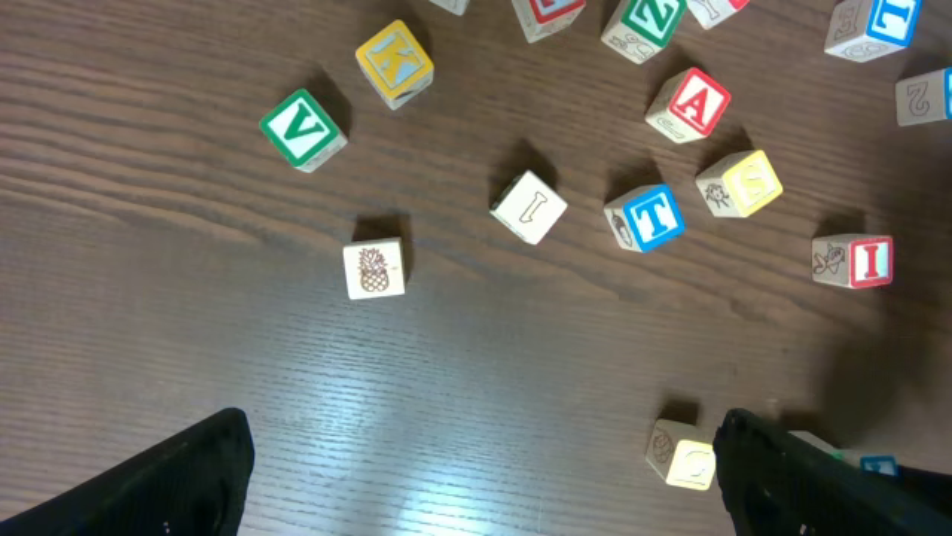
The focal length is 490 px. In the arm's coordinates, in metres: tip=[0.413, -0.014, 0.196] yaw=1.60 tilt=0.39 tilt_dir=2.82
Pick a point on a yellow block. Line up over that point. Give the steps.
Yellow block: at (751, 180)
Going straight down, the gripper lands at: (431, 293)
Gap right in the image ≈ 0.185 m
Gap up in the image ≈ 0.069 m
Image right, in the arm's axes = (cos(yaw), sin(yaw)) = (cos(1.60), sin(1.60)) = (-0.029, 1.000)
Image up, in the arm's axes = (-sin(yaw), cos(yaw)) = (-1.000, -0.029)
Move = gap right · image right + gap up · image up = 0.185 · (-0.029, 1.000) + 0.069 · (-1.000, -0.029) = (-0.074, 0.183) m
New position = tip + move = (0.413, -0.014) + (-0.074, 0.183) = (0.339, 0.169) m
Length of the move = √((-0.074)² + 0.183²) = 0.197 m
Lined up before the move (within 0.02 m)? 0.197 ≥ 0.02, so no
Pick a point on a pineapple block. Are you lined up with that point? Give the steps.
Pineapple block: at (372, 258)
Going straight down, the gripper lands at: (431, 293)
Gap right in the image ≈ -0.032 m
Gap up in the image ≈ 0.024 m
Image right, in the arm's axes = (cos(yaw), sin(yaw)) = (cos(1.60), sin(1.60)) = (-0.029, 1.000)
Image up, in the arm's axes = (-sin(yaw), cos(yaw)) = (-1.000, -0.029)
Move = gap right · image right + gap up · image up = -0.032 · (-0.029, 1.000) + 0.024 · (-1.000, -0.029) = (-0.023, -0.033) m
New position = tip + move = (0.413, -0.014) + (-0.023, -0.033) = (0.390, -0.047) m
Length of the move = √((-0.023)² + (-0.033)²) = 0.040 m
Lined up (within 0.02 m)? 0.040 ≥ 0.02, so no
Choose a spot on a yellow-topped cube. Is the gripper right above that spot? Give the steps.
Yellow-topped cube: at (394, 61)
Going straight down, the gripper lands at: (431, 293)
Gap right in the image ≈ -0.020 m
Gap up in the image ≈ 0.126 m
Image right, in the arm's axes = (cos(yaw), sin(yaw)) = (cos(1.60), sin(1.60)) = (-0.029, 1.000)
Image up, in the arm's axes = (-sin(yaw), cos(yaw)) = (-1.000, -0.029)
Move = gap right · image right + gap up · image up = -0.020 · (-0.029, 1.000) + 0.126 · (-1.000, -0.029) = (-0.125, -0.024) m
New position = tip + move = (0.413, -0.014) + (-0.125, -0.024) = (0.288, -0.038) m
Length of the move = √((-0.125)² + (-0.024)²) = 0.127 m
Lined up (within 0.02 m)? 0.127 ≥ 0.02, so no
